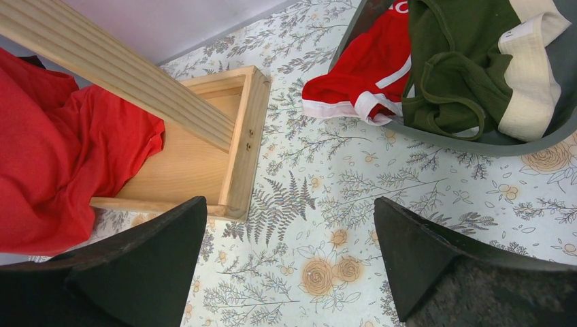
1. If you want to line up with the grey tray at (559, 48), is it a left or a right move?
Right.
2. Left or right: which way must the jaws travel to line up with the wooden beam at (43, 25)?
Left.
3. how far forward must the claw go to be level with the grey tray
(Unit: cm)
Around 21.8 cm.
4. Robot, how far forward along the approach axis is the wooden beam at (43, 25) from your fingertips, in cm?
Around 15.8 cm.
